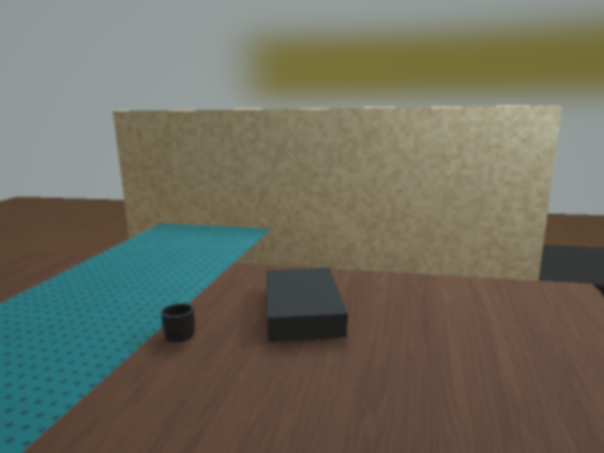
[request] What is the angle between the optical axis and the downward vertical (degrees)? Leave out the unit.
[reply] 75
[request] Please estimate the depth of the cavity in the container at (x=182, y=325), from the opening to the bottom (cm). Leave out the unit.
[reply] 2
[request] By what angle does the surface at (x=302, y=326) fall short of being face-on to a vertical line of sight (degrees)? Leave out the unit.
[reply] 90
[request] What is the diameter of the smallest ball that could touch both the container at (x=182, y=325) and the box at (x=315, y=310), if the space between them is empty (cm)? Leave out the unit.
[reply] 8
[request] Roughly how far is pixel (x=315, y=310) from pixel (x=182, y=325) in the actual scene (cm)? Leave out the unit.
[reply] 14
